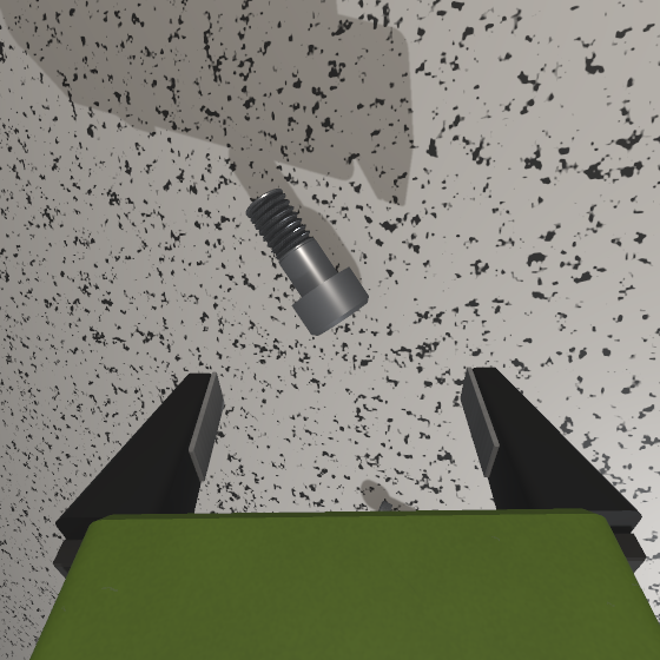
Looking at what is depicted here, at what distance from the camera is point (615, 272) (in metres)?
0.170

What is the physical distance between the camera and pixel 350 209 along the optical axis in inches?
7.82

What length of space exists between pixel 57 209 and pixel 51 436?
0.166 m

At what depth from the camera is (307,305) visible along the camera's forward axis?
0.186 meters

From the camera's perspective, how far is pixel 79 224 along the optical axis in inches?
10.06

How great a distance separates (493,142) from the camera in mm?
172

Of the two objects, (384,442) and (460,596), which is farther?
(384,442)

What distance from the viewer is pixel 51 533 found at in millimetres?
358

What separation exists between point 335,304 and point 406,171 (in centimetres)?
6.3

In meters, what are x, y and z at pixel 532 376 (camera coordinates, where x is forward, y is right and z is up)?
(0.192, 0.088, -0.020)

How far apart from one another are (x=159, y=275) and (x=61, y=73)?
11.3 cm

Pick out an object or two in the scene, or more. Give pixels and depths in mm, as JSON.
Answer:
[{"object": "bolt", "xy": [307, 265], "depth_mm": 187}]

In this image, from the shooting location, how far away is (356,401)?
226mm

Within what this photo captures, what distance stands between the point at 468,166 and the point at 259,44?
104 mm

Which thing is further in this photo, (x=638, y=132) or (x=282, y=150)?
(x=282, y=150)

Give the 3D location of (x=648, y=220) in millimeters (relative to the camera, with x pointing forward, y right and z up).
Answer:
(162, 116, 40)

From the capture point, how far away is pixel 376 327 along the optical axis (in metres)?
0.211

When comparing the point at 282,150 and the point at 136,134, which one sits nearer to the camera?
the point at 282,150
